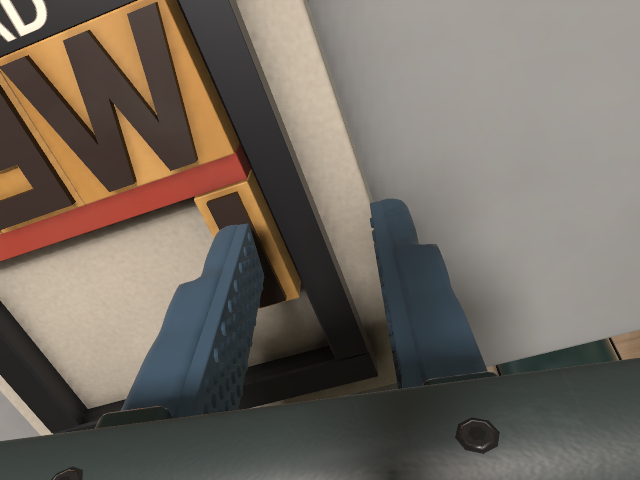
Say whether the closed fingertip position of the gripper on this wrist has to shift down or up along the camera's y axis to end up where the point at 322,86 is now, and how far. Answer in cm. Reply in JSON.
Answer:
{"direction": "up", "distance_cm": 5.3}

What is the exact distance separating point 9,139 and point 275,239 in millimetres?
90

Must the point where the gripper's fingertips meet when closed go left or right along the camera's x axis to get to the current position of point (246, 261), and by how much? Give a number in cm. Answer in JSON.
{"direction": "left", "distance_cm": 1.9}

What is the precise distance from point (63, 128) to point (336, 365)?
13.9cm

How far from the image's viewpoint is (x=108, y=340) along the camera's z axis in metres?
0.23

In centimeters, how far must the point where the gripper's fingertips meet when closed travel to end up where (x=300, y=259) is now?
4.0

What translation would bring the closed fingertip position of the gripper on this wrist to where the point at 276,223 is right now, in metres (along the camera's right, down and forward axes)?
(-0.015, -0.006, 0.032)

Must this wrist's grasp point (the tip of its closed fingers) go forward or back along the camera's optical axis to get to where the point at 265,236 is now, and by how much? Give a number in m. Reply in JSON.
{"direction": "forward", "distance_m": 0.023}

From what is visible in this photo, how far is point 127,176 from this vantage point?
6.40 inches

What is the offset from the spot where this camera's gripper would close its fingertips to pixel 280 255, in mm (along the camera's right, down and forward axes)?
(-13, 5, 27)

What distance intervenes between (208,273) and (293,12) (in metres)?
0.09

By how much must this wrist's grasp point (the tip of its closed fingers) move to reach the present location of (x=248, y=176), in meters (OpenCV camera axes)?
(-0.023, -0.022, 0.017)

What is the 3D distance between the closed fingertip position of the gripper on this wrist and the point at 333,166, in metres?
0.04

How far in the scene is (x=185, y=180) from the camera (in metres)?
0.17

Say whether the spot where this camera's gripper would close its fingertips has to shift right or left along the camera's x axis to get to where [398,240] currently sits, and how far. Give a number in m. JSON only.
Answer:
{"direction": "right", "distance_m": 0.021}

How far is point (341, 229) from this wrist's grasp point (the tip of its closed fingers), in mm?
46

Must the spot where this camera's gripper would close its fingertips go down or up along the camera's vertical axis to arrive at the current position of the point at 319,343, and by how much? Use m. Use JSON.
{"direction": "down", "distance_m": 0.047}

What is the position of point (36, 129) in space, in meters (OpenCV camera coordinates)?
(-0.090, -0.035, 0.158)

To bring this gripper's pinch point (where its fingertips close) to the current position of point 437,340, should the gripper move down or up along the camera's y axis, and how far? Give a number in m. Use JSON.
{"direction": "down", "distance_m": 0.018}

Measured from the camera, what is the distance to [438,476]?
2.09 inches
